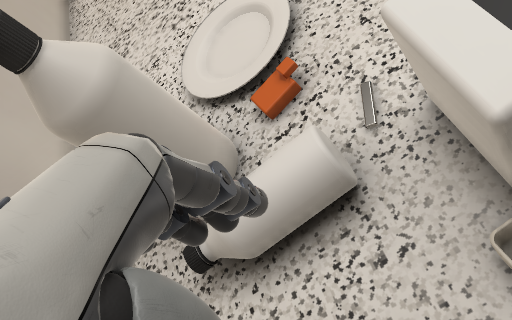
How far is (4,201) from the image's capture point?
104 mm

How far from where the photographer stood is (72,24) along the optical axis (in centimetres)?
104.3

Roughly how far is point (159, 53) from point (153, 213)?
0.69 m

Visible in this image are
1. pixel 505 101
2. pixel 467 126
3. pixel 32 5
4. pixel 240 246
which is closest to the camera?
pixel 505 101

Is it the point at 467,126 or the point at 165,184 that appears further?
the point at 467,126

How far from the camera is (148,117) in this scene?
0.45 meters

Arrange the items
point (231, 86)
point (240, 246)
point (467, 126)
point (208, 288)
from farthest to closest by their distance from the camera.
1. point (231, 86)
2. point (208, 288)
3. point (240, 246)
4. point (467, 126)

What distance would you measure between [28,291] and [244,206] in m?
0.12

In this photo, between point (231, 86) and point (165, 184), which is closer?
point (165, 184)

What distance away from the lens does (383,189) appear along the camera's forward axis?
43.5 cm

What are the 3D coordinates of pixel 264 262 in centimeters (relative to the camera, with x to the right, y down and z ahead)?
(0.8, 10.1, 47.5)

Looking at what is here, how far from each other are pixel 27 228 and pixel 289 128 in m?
0.46

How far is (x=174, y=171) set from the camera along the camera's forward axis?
0.494 feet

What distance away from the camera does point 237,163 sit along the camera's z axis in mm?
553

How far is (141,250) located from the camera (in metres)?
0.12

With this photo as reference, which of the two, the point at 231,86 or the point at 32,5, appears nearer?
the point at 231,86

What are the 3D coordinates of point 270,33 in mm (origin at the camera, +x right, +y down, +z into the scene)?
(18, -161, 612)

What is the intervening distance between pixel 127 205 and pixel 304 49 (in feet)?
1.63

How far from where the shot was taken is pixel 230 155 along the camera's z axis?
543mm

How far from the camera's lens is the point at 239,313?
1.528 ft

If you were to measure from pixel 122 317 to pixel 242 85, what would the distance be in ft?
1.68

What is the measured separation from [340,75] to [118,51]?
0.48 metres

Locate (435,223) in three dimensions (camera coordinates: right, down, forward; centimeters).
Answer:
(14.7, 5.2, 39.4)
